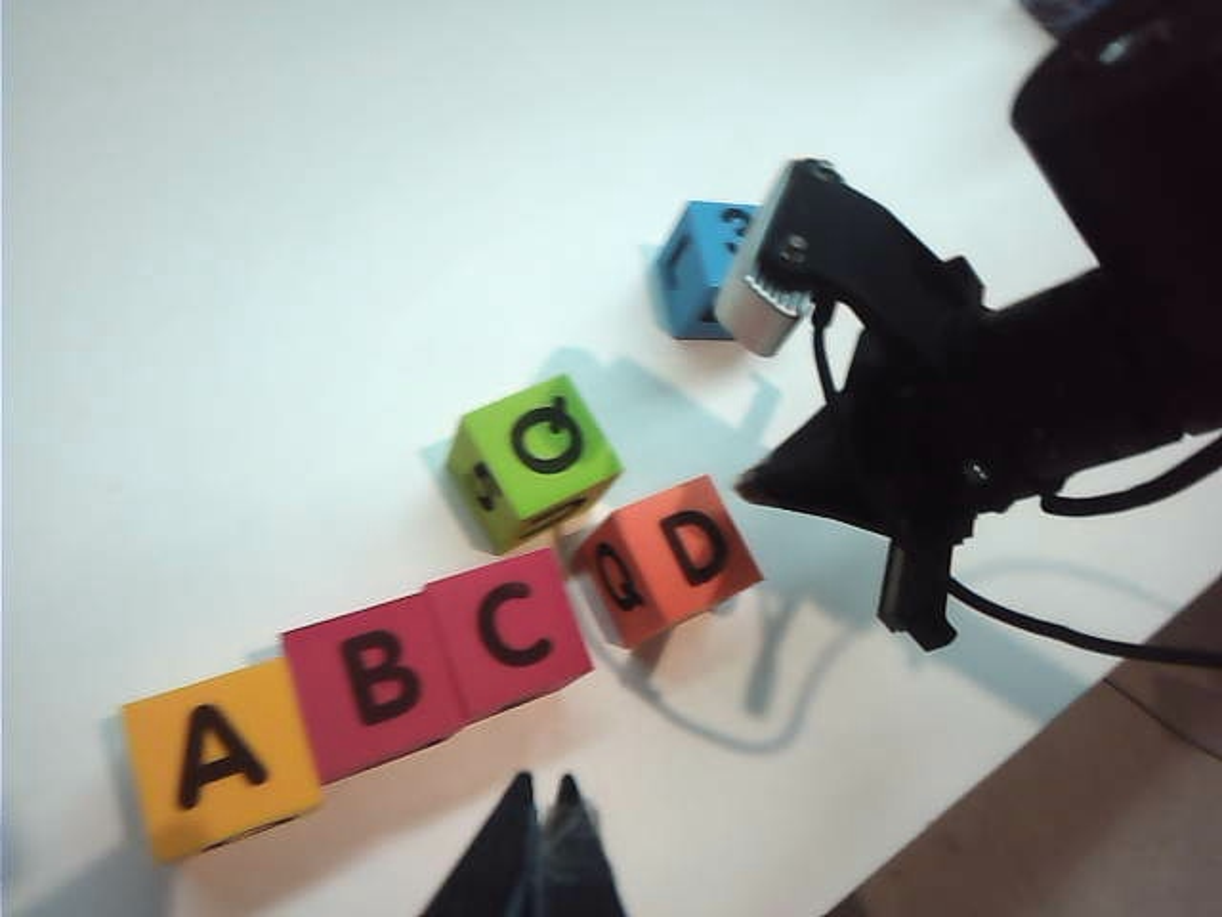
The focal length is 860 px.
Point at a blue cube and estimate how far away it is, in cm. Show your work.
Position in the image: (694, 262)
Opposite edges: (685, 336), (711, 203)
Size in pixels = sqrt((711 - 685)^2 + (336 - 203)^2) = 136 px
Physical size ≈ 6.7 cm
Depth = focal length * physical size / size in pixels = 860 * 6.7 / 136 = 42.4 cm
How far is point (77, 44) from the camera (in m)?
0.409
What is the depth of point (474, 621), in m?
0.317
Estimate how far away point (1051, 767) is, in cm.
133.8
